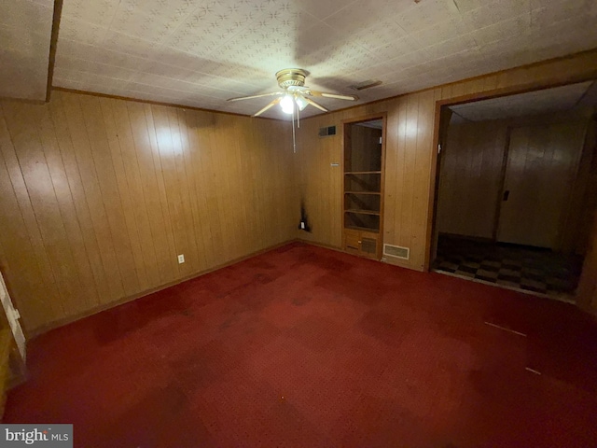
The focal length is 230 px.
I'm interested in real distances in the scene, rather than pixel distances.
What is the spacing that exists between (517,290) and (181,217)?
4.16 meters

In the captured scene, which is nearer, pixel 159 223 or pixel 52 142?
pixel 52 142

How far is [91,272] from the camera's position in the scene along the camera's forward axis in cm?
252

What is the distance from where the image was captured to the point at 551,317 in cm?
214

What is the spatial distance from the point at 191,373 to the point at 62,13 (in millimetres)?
2341

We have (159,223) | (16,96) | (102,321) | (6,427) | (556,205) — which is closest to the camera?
(6,427)

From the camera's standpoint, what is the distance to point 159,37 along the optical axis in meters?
1.52

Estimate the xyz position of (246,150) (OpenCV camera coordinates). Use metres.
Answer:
(-0.84, -1.18, 3.73)

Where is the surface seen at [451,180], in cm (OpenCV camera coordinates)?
(317, -90, 478)

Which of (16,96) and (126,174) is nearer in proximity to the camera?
(16,96)

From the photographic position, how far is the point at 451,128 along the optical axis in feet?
15.3

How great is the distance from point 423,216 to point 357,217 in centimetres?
139

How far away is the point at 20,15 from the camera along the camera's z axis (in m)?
1.06

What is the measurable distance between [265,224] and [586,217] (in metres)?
5.00

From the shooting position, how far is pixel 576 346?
1796 mm

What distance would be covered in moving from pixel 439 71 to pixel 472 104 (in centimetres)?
131

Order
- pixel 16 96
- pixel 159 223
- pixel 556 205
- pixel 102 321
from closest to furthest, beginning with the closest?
pixel 16 96 < pixel 102 321 < pixel 159 223 < pixel 556 205

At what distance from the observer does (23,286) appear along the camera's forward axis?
7.12ft

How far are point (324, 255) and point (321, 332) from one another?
1.96m

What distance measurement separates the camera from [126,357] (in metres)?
1.91

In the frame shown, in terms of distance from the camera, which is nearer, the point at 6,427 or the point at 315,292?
the point at 6,427

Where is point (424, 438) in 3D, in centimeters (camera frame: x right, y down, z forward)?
(68, 115, 124)

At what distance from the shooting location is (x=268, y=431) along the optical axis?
1.31 metres
